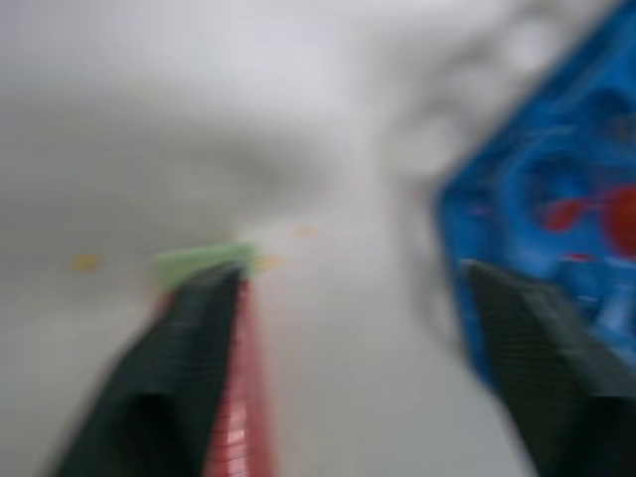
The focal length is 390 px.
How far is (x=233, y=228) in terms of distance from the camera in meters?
0.148

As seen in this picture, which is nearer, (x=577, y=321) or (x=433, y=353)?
(x=577, y=321)

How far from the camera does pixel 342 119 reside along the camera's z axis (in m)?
0.162

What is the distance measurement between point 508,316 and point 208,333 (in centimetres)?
5.9

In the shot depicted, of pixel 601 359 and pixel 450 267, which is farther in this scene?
pixel 450 267

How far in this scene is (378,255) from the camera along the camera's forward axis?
0.166 meters

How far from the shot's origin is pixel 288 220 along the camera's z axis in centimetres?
15.5

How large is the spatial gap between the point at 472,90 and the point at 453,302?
0.314ft

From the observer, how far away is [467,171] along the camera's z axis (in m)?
0.173

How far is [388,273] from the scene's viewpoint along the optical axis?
0.167 m

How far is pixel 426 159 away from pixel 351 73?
0.049m

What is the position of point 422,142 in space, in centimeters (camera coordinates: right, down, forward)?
(4.5, -4.2, 17.2)

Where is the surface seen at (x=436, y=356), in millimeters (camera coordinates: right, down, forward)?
(51, 51, 171)

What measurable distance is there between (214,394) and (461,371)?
132mm

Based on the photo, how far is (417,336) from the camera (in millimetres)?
170

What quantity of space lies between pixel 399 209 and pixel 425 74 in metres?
0.061

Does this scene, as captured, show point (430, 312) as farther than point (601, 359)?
Yes

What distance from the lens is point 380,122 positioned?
0.167m

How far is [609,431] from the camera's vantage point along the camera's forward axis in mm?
59

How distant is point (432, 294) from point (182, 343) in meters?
0.130

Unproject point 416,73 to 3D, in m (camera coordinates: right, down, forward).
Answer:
(0.042, -0.073, 0.170)
